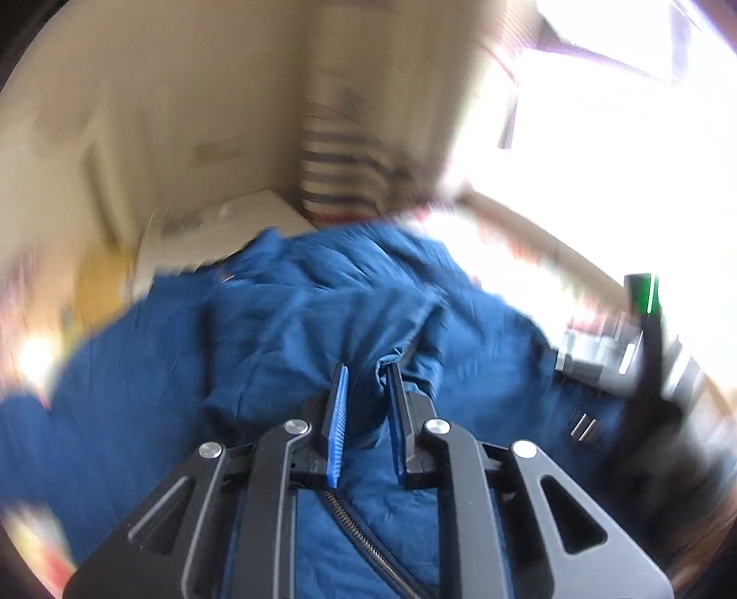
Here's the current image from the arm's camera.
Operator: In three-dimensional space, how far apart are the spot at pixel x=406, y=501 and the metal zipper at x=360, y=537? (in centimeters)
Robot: Somewhere around 4.1 cm.
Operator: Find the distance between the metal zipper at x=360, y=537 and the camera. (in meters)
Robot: About 0.143 m.
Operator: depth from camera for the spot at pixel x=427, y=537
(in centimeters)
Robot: 14.1 cm or so.
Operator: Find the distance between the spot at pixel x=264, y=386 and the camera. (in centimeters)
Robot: Estimated at 15.9 cm.
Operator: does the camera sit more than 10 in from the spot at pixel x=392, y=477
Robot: Nope
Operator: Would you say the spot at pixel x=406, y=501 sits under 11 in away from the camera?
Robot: Yep
